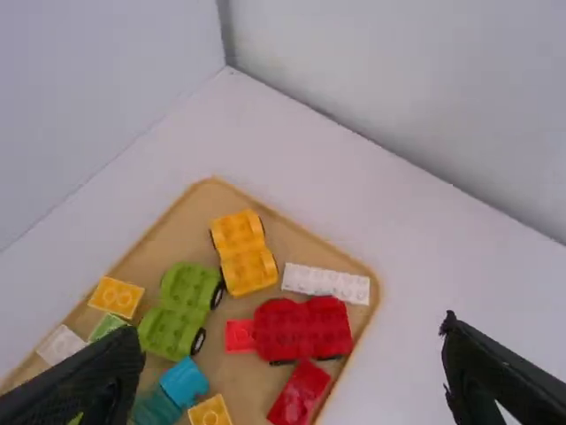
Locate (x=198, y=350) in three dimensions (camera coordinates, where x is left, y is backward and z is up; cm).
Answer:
(9.2, -34.4, -13.4)

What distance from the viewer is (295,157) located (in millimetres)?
479

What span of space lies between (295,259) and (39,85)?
1.040 feet

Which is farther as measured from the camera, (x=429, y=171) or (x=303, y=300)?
(x=429, y=171)

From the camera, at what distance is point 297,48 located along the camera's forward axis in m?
0.490

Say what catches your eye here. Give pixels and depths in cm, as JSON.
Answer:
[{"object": "blue-green block", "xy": [184, 382], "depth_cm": 31.0}, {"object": "red block", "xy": [299, 392], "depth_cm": 31.8}, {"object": "white brick", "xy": [326, 283], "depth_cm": 38.1}, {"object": "yellow block", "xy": [115, 296], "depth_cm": 35.1}]

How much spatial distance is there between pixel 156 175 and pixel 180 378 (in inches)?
10.21

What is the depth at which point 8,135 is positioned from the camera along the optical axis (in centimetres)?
33.7

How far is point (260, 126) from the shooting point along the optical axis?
1.655 ft

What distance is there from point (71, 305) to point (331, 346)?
0.920 feet

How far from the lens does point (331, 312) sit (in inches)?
13.84

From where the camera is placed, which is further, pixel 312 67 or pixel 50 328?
pixel 312 67

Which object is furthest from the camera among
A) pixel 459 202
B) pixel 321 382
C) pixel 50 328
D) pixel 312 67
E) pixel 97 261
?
pixel 312 67

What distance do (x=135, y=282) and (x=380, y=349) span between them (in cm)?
27.4

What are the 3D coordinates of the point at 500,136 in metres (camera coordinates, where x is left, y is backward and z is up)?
(-0.250, -0.406, 0.094)

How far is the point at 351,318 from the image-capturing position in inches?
14.63

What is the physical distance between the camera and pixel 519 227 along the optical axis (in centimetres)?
44.2

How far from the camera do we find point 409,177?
1.548 feet
